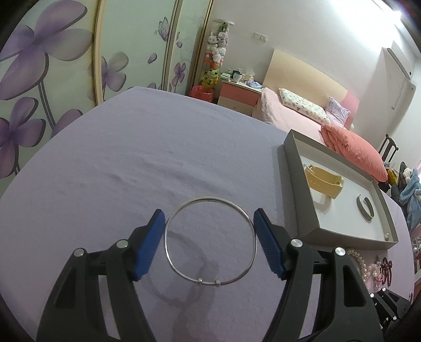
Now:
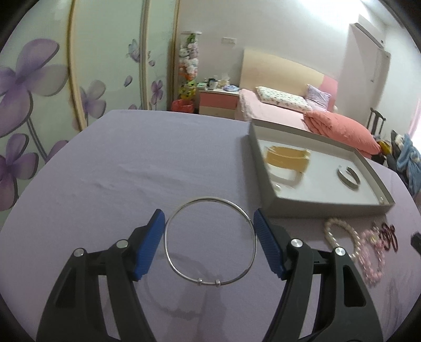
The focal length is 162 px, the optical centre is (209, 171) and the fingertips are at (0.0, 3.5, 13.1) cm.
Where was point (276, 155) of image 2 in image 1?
[314, 177]
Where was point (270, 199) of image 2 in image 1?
[312, 228]
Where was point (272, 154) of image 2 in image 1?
[310, 174]
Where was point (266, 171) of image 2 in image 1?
[311, 197]
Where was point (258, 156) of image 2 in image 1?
[299, 175]
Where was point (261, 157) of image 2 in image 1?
[305, 179]
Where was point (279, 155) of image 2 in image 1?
[317, 177]
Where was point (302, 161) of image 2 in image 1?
[336, 188]
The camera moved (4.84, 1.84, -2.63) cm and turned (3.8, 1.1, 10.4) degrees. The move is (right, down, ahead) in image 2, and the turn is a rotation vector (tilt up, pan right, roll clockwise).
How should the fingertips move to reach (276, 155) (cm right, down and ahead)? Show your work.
Same point in image 1: (314, 177)
Lens distortion: too large to triangulate
Depth by eye ~ 22.6 cm
Right of the camera ~ 9.9 cm
Down from the camera ~ -2.4 cm
Offset = (right, down, depth) - fingertips = (9.9, -2.4, 22.6) - (0.0, 3.5, 13.1) = (9.9, -5.9, 9.5) cm
Between the fingers? no
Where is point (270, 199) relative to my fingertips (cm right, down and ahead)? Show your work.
Same point in image 1: (312, 228)
Lens distortion: too large to triangulate
Depth by eye ~ 16.3 cm
Right of the camera ~ 6.5 cm
Down from the camera ~ 2.9 cm
Offset = (right, down, depth) - fingertips = (6.5, 2.9, 16.3) - (0.0, 3.5, 13.1) = (6.5, -0.6, 3.2) cm
Between the fingers? no
